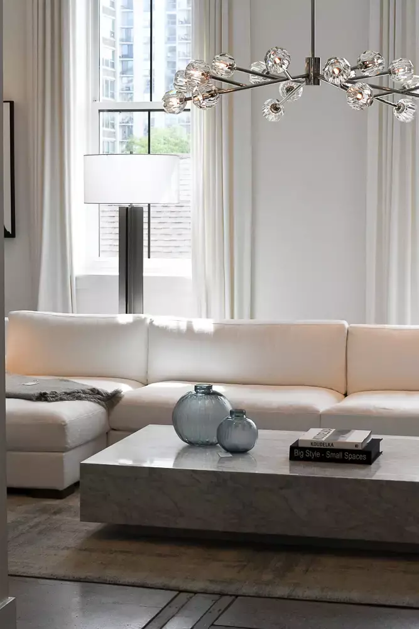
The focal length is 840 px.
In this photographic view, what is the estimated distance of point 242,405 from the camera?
153 inches

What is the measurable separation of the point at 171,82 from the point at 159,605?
3945mm

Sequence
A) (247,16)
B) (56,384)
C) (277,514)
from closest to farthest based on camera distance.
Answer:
(277,514)
(56,384)
(247,16)

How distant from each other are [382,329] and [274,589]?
2116 millimetres

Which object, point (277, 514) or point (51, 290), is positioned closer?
point (277, 514)

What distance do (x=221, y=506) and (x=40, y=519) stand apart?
2.69 feet

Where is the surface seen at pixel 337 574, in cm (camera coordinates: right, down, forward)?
(41, 82, 266)

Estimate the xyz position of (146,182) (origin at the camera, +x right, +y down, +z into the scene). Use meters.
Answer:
(-0.34, -0.72, 4.59)

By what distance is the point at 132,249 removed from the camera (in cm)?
492

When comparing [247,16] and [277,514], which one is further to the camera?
[247,16]

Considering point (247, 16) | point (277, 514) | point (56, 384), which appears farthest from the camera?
point (247, 16)

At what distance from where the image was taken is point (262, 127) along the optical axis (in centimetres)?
528

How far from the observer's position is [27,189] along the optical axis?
5.63m

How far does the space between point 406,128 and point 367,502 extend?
284 cm

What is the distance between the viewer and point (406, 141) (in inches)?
195

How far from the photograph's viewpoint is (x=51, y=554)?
9.45 ft

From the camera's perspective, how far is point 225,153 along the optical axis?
5.23 m

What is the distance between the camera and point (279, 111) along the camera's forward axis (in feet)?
12.3

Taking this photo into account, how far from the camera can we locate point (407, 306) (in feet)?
16.4

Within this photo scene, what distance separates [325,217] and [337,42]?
1.06 metres

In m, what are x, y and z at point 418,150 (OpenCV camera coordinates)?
(1.24, -0.97, 4.96)

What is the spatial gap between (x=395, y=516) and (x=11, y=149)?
3.84m
